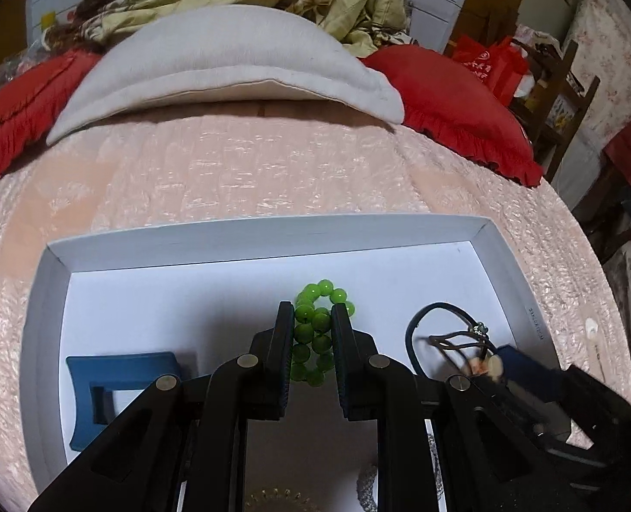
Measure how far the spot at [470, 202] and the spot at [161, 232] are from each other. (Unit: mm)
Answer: 285
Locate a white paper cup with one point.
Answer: not found
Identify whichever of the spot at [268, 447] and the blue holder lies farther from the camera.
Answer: spot at [268, 447]
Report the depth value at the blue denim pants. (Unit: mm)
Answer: no blue denim pants visible
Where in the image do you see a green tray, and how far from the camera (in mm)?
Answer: no green tray visible
